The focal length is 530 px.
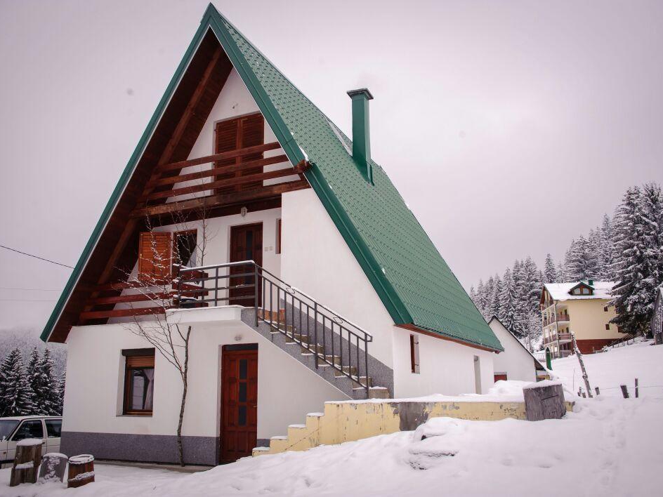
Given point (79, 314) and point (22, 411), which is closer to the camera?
point (79, 314)

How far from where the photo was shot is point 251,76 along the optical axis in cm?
1206

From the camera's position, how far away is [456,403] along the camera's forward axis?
740 centimetres

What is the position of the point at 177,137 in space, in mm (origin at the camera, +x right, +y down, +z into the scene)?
(-3983, -2875, 13741)

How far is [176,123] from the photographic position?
45.0 feet

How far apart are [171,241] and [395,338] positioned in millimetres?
6669

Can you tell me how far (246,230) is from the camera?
13.5 m

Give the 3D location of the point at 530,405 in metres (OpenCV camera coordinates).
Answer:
(2.47, 1.95, 6.58)

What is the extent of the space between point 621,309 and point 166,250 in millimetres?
44954

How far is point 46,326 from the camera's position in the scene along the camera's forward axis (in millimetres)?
13707

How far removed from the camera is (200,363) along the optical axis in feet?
40.8

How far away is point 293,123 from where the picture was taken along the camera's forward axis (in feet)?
40.7

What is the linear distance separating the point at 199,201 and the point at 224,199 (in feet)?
2.09

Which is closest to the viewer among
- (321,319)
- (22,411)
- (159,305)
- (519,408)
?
(519,408)

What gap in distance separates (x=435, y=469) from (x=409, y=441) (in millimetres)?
1090

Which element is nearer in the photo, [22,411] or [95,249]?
[95,249]

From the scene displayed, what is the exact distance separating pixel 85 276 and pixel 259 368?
556 cm

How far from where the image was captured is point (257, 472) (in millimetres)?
7145

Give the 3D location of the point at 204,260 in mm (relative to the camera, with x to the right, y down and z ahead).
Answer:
(-3225, 312, 13528)

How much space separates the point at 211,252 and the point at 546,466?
32.8 feet

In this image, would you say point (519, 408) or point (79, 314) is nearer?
point (519, 408)

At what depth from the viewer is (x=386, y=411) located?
7853mm

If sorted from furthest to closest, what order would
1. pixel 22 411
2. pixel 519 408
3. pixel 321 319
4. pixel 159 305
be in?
pixel 22 411 > pixel 159 305 > pixel 321 319 > pixel 519 408
